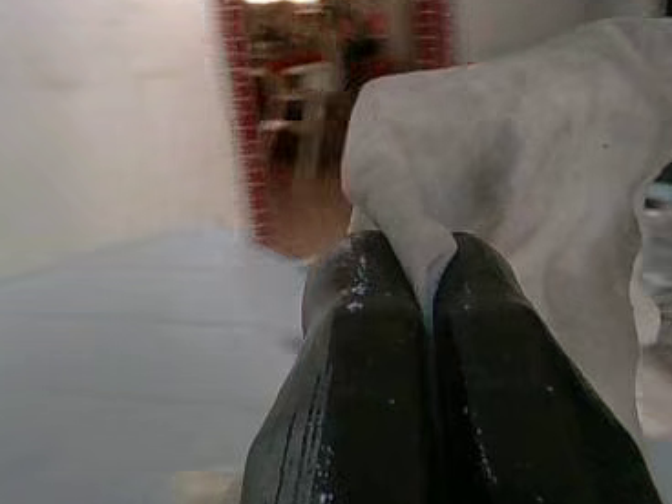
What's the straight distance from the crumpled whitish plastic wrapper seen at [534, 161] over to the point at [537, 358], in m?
0.058
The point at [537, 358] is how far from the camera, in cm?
6.7
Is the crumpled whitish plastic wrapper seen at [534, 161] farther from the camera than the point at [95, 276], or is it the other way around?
point at [95, 276]
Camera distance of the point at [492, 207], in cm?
11.5
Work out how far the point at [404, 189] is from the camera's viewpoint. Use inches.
4.0
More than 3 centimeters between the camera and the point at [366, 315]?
Yes
